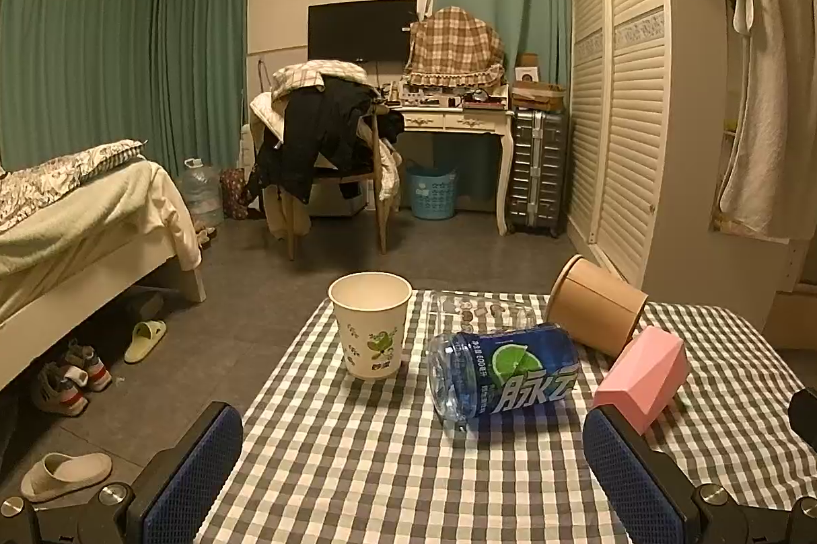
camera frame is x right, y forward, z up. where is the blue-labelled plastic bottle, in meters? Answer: (0.067, 0.288, -0.063)
